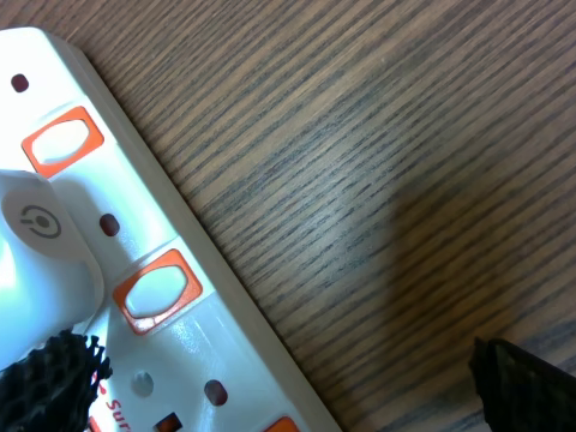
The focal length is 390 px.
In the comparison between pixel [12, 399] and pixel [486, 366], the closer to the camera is pixel [12, 399].
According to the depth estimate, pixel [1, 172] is 9.3 cm from the camera.
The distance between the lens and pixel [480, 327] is 10.7 cm.
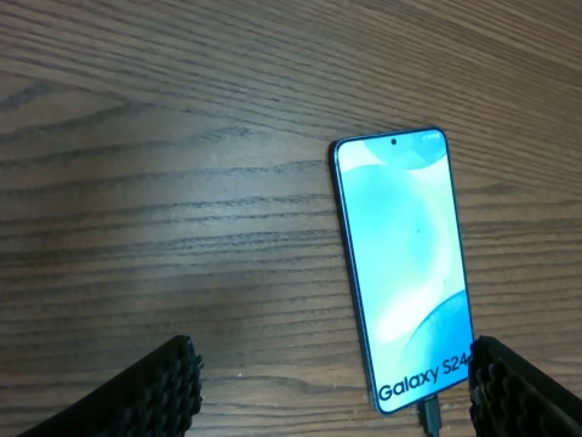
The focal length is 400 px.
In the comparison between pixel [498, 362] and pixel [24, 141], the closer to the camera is pixel [498, 362].
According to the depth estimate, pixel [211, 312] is 19.9 cm from the camera.
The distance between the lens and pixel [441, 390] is 23.4 cm.
